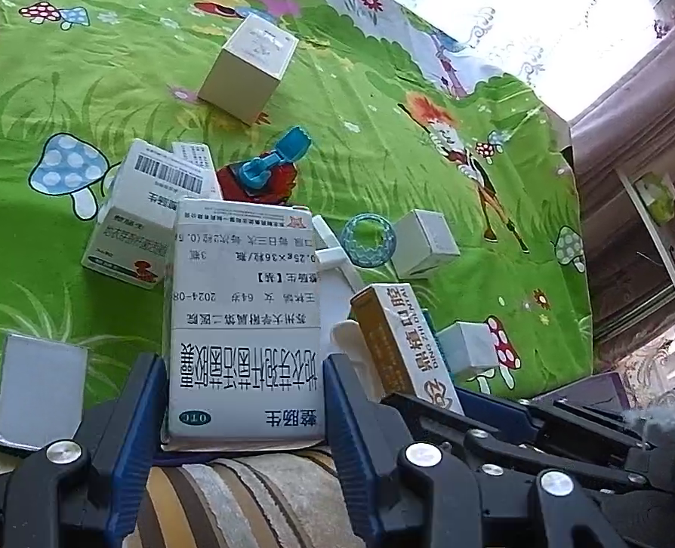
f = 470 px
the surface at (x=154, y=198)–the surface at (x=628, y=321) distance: 62.7 inches.
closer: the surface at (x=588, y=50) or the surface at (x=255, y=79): The surface at (x=255, y=79).
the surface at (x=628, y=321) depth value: 52.9 inches.
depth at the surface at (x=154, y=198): 7.1 inches.
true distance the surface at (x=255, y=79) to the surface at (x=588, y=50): 39.9 inches.
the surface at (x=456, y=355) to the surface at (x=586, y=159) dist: 40.2 inches.
